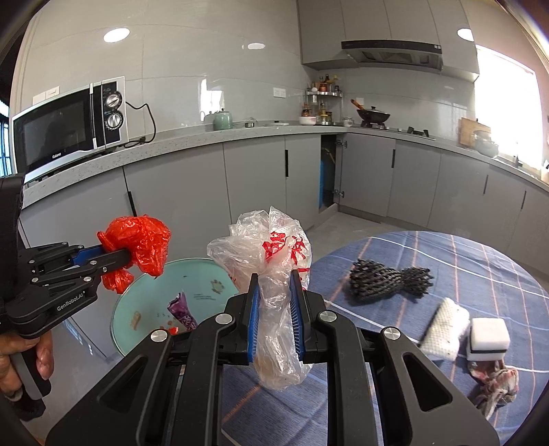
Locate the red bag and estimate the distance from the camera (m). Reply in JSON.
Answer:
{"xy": [144, 240], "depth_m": 0.176}

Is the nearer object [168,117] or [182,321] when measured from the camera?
[182,321]

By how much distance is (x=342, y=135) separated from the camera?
159.0 centimetres

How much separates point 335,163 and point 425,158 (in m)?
0.79

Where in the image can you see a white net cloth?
(444, 328)

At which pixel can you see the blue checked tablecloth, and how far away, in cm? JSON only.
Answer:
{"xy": [446, 261], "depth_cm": 27.7}

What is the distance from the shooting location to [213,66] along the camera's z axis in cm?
111.6

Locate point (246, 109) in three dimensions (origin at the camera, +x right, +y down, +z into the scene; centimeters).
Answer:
(-19.2, -89.2, 145.8)

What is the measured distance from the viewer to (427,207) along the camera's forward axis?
4.408 ft

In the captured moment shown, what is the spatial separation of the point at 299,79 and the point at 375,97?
80.5cm

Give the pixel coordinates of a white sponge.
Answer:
[487, 338]

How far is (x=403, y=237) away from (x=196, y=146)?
66.2 cm

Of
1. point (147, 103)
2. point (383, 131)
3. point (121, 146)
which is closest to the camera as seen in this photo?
point (121, 146)

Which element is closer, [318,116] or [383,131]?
[383,131]

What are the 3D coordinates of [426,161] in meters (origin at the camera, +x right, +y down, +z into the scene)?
(1.156, -0.478, 1.216)

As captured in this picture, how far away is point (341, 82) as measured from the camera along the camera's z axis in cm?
183.8

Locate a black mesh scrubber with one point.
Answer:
(388, 280)

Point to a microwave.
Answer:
(69, 127)

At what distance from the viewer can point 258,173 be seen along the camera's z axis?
0.96 meters

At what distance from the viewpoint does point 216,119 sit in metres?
1.23

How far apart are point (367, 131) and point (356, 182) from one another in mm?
446

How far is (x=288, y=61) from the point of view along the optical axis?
5.192 ft

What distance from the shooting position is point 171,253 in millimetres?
722
